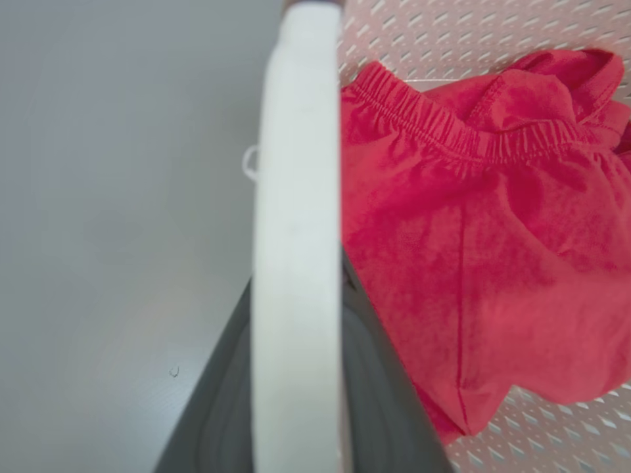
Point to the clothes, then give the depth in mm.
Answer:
(505, 249), 121 mm

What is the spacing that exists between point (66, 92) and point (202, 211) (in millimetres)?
100

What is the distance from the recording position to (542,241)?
123 millimetres

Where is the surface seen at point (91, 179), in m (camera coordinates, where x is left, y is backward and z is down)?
(0.124, -0.167, -0.032)

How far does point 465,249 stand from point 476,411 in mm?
59

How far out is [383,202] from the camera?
5.27 inches

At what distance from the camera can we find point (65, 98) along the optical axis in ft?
0.531

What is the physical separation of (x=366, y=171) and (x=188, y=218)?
4.08 inches

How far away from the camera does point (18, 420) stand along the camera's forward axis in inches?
6.36

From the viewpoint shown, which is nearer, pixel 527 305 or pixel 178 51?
pixel 527 305

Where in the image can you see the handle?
(296, 230)

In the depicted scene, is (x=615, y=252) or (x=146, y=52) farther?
(x=146, y=52)

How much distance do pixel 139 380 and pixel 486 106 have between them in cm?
22.3

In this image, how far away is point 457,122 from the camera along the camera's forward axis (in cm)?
13.3

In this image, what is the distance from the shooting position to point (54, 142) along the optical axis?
0.532ft

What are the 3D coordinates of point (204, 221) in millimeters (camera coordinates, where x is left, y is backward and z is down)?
(63, -178, -8)

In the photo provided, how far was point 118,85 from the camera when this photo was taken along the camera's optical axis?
16.7cm

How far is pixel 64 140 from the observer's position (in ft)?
0.534
